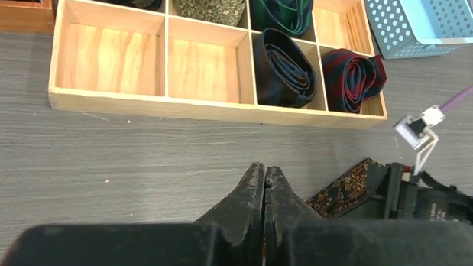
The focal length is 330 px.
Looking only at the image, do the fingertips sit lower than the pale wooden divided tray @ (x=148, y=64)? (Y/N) Y
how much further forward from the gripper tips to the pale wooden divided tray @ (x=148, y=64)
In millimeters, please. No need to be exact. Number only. 247
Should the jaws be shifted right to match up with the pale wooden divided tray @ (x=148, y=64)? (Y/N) N
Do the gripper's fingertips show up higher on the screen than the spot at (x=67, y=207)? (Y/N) Y
